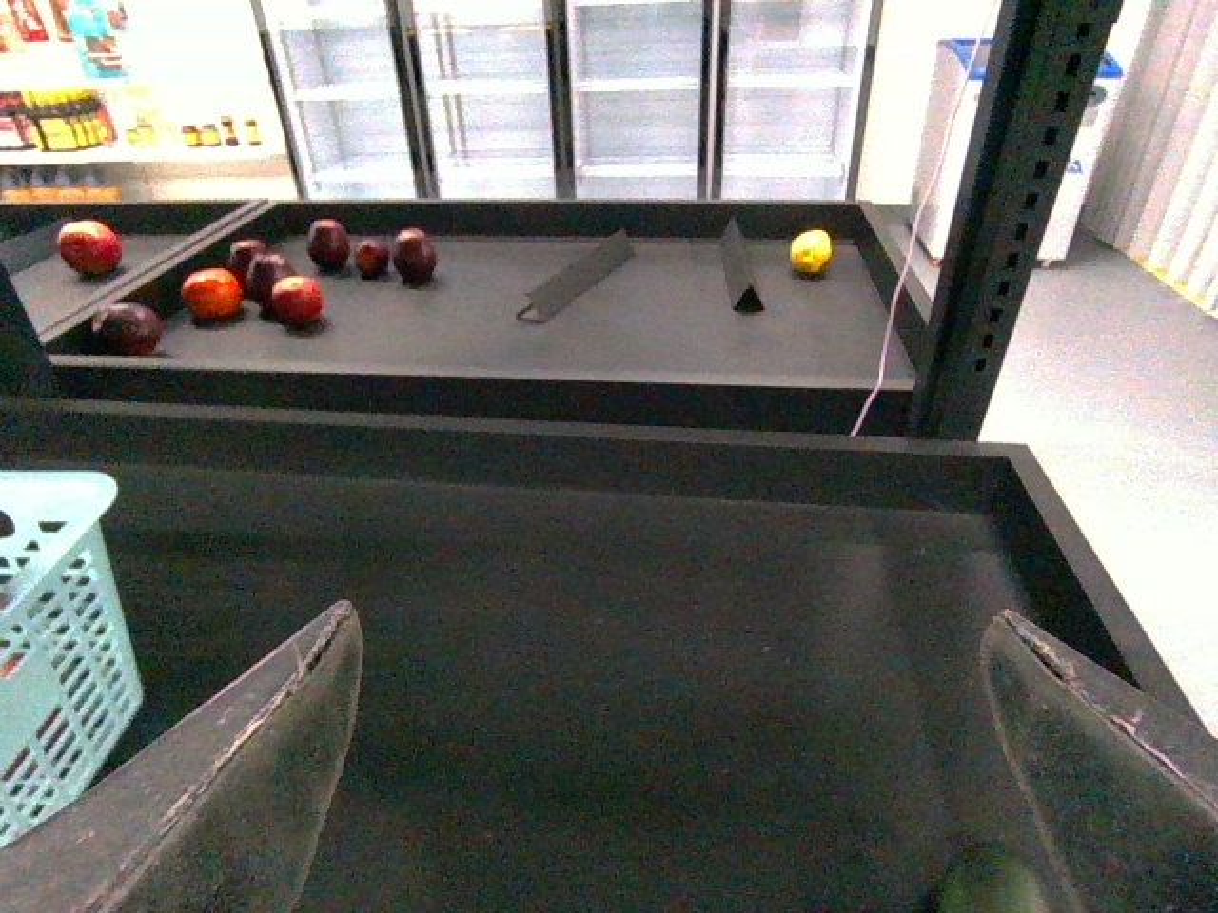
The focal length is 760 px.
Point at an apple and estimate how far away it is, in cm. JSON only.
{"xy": [90, 248], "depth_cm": 135.0}
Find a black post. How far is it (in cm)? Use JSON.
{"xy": [1047, 52], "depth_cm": 56.7}
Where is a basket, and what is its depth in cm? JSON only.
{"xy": [69, 679], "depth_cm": 46.9}
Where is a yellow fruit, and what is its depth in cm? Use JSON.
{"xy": [809, 248], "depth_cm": 130.4}
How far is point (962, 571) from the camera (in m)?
0.687
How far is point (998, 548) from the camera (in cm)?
71.1
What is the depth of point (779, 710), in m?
0.569
